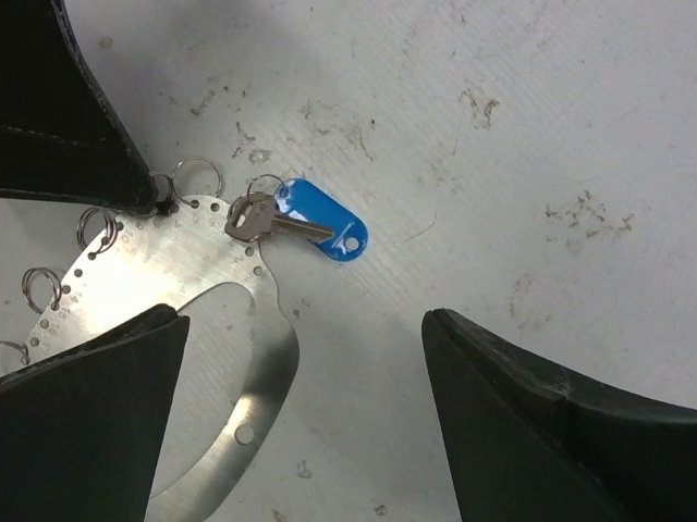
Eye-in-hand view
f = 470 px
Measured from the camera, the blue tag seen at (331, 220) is 8.4in away.
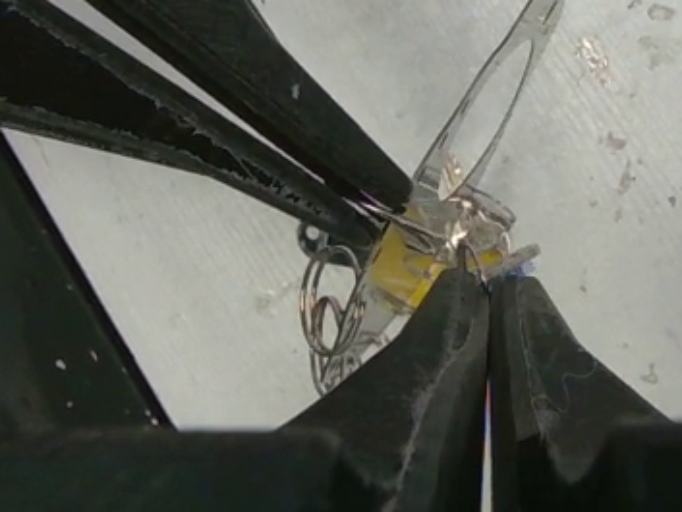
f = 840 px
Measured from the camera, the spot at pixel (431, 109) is 13.4in away.
